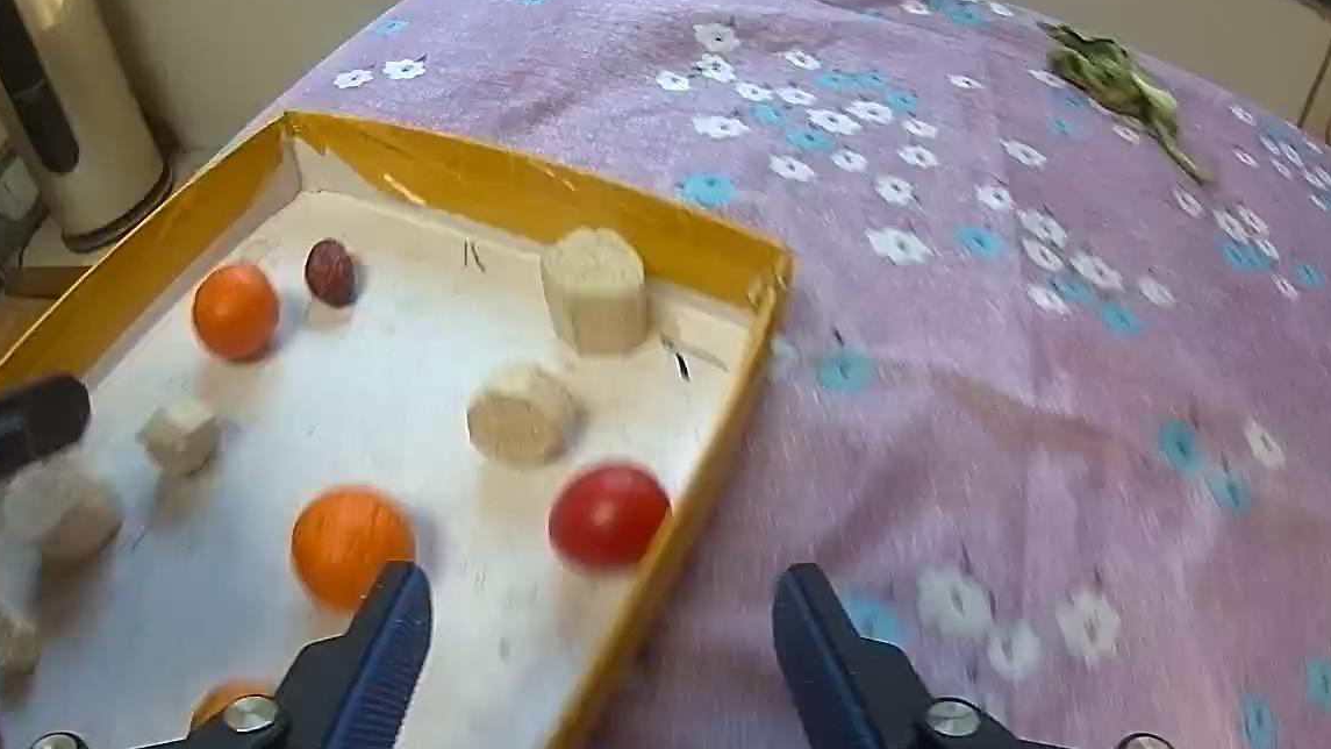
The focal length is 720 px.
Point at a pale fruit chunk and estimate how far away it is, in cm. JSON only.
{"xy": [589, 272], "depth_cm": 22.2}
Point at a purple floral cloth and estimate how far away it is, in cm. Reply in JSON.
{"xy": [1100, 429], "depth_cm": 20.9}
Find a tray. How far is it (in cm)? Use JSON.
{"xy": [195, 598], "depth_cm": 18.7}
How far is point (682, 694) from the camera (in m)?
0.173
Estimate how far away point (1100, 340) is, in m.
0.235
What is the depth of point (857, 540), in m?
0.194
